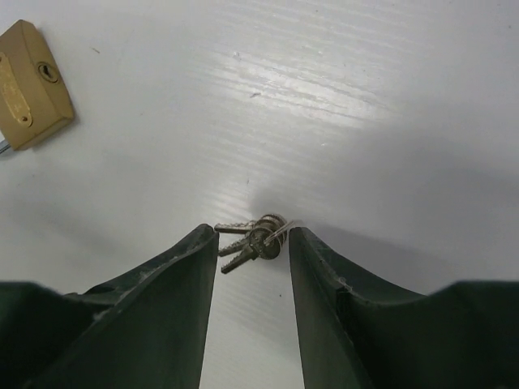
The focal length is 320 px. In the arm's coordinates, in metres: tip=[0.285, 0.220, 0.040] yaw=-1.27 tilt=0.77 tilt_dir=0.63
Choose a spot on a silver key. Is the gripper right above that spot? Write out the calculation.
Silver key: at (262, 230)
Where the gripper would land: (267, 219)
Error right in the picture ≈ -0.002 m
Error up in the picture ≈ -0.007 m
Picture right, in the arm's axes = (cos(yaw), sin(yaw)) = (cos(-1.27), sin(-1.27)) = (0.296, -0.955)
Picture up, in the arm's axes = (-sin(yaw), cos(yaw)) = (0.955, 0.296)
Move = error right * picture right + error up * picture up = -0.002 * (0.296, -0.955) + (-0.007) * (0.955, 0.296) = (-0.007, 0.000) m
Goal = tip + move = (0.285, 0.220) + (-0.007, 0.000) = (0.278, 0.220) m
Distance to move = sqrt((-0.007)^2 + 0.000^2) = 0.007 m
Lined up (within 0.02 m)? 0.007 < 0.02, so yes
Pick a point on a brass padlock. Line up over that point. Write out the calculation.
Brass padlock: at (36, 109)
Where the gripper would land: (267, 219)
Error right in the picture ≈ -0.145 m
Error up in the picture ≈ 0.062 m
Picture right, in the arm's axes = (cos(yaw), sin(yaw)) = (cos(-1.27), sin(-1.27)) = (0.296, -0.955)
Picture up, in the arm's axes = (-sin(yaw), cos(yaw)) = (0.955, 0.296)
Move = error right * picture right + error up * picture up = -0.145 * (0.296, -0.955) + 0.062 * (0.955, 0.296) = (0.016, 0.157) m
Goal = tip + move = (0.285, 0.220) + (0.016, 0.157) = (0.301, 0.377) m
Distance to move = sqrt(0.016^2 + 0.157^2) = 0.158 m
Lined up to begin with (within 0.02 m)? 0.158 >= 0.02, so no
